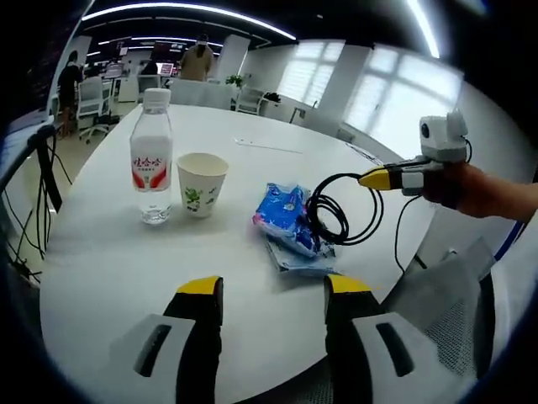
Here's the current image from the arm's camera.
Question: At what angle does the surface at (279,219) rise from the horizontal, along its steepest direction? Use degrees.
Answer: 12 deg.

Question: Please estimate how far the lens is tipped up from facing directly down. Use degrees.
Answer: 56 deg.

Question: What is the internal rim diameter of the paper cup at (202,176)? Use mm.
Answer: 60 mm.

